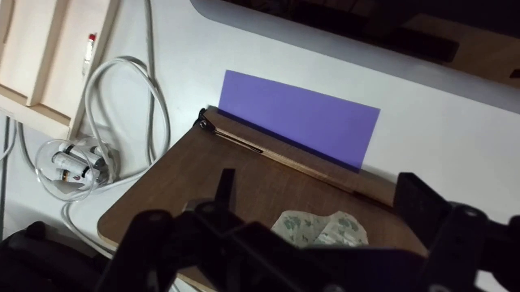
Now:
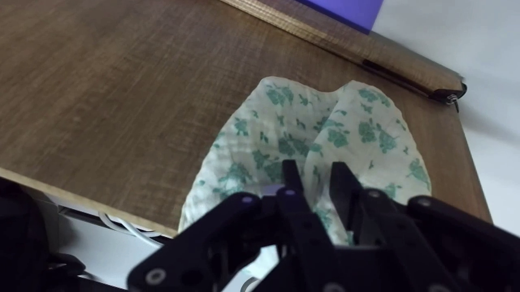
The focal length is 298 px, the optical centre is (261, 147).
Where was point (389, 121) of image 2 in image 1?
[354, 240]
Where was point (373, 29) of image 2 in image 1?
[362, 168]
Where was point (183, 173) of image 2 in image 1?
hidden
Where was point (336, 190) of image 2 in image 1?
on the gripper
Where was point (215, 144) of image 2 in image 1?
hidden
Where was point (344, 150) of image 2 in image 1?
hidden
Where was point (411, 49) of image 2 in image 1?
[390, 180]
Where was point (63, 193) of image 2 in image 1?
[184, 278]
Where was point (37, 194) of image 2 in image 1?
hidden
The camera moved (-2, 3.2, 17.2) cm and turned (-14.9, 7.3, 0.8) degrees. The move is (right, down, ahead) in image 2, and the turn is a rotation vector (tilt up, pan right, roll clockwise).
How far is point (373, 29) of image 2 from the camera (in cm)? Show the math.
Match in image 1: (362, 168)
Lens distortion: small
With the camera's turn undone = (362, 168) rotated by (14.9, -7.3, -0.8) degrees = (322, 89)
Parallax in y = 89 - 29 = 60 px
Pixels from centre = 89 - 147 = -58 px
Depth = (focal length * move down - pixels from centre * move ahead) / parallax = (298 * 3.2 - (-58) * 17.2) / 60 = (953.6 - (-997.6)) / 60 = 1951.2 / 60 = 32.5 cm
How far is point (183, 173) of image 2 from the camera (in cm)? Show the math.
Match in image 1: hidden, so can't triangulate
Estimated depth ~ 17.2 cm
